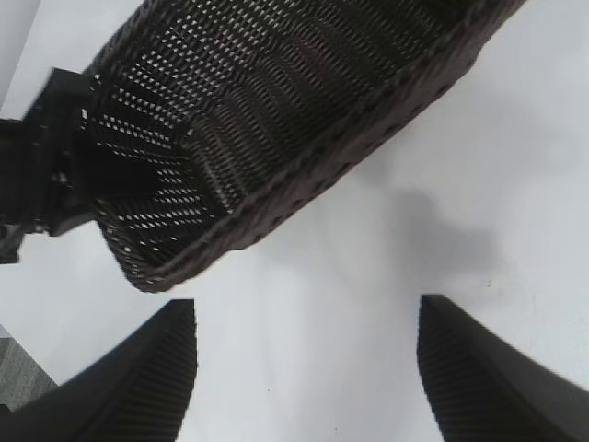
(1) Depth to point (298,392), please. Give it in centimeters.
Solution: 33.7 centimeters.
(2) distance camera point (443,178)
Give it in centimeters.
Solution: 32.4 centimeters.
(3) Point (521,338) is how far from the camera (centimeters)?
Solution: 28.0 centimeters.
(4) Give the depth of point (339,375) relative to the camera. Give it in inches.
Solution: 12.9 inches.
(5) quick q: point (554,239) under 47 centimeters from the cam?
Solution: Yes.
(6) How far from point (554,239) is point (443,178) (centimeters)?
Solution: 7.8 centimeters.
